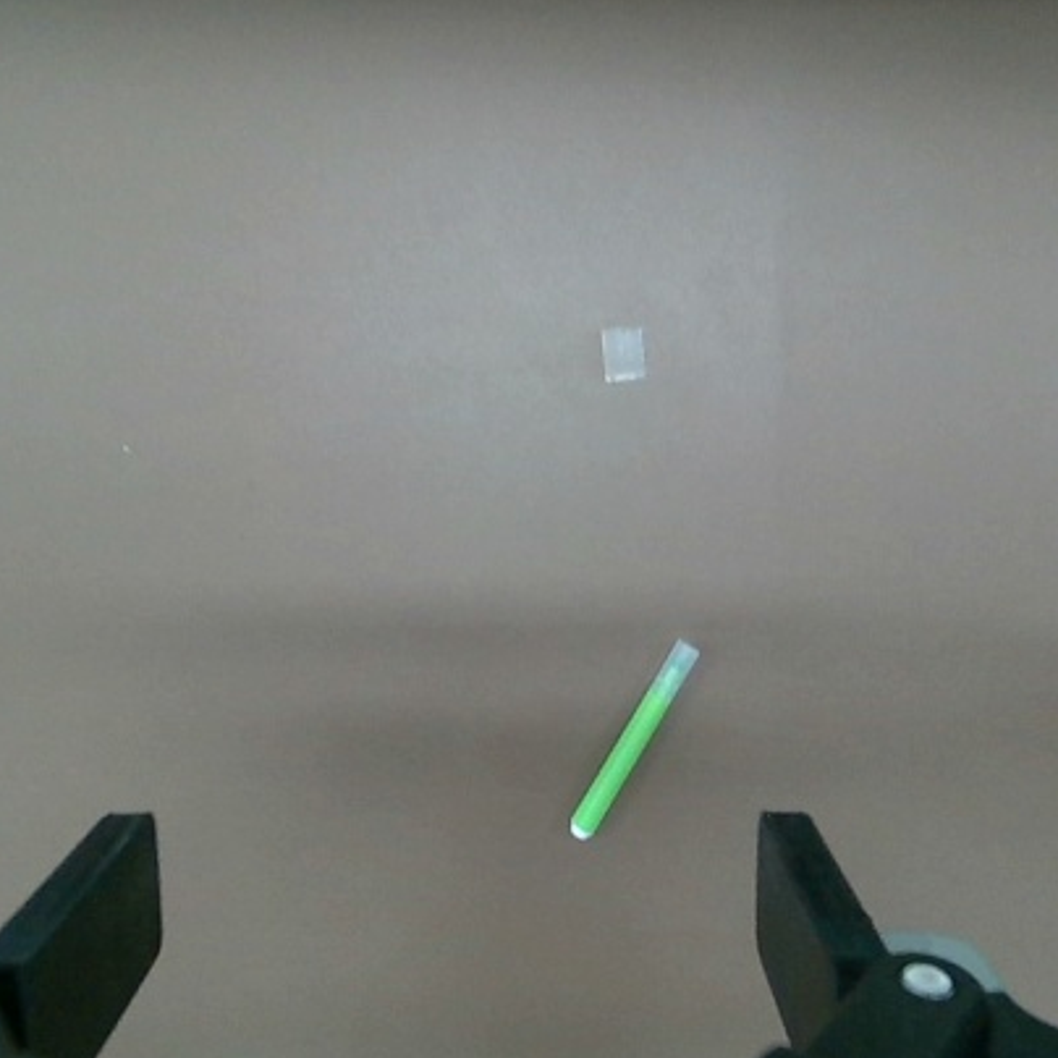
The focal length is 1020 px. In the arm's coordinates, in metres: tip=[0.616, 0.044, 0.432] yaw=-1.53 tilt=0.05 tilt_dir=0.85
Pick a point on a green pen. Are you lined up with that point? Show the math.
Green pen: at (629, 747)
Where the gripper would land: (534, 516)
Error right in the image ≈ 0.053 m
Error up in the image ≈ -0.135 m
Image right, in the arm's axes = (cos(yaw), sin(yaw)) = (cos(-1.53), sin(-1.53)) = (0.041, -0.999)
Image up, in the arm's axes = (-sin(yaw), cos(yaw)) = (0.999, 0.041)
Move = error right × image right + error up × image up = 0.053 × (0.041, -0.999) + (-0.135) × (0.999, 0.041) = (-0.133, -0.058) m
New position = tip + move = (0.616, 0.044) + (-0.133, -0.058) = (0.483, -0.014) m
Length of the move = √((-0.133)² + (-0.058)²) = 0.145 m
Lined up (within 0.02 m)? 0.145 ≥ 0.02, so no
